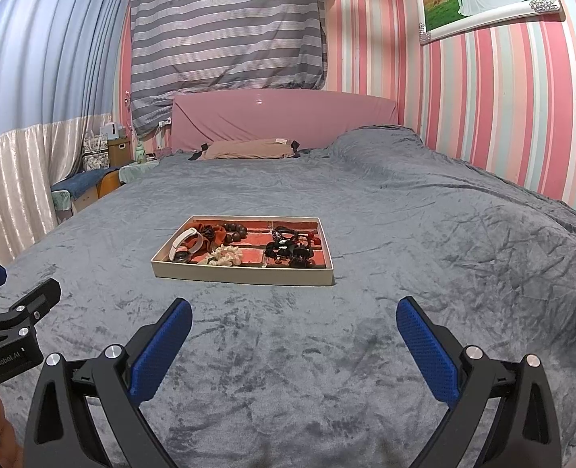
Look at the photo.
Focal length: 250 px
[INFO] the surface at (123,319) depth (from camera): 31.4 cm
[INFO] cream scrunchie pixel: (227,255)
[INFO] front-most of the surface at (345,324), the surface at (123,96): the surface at (345,324)
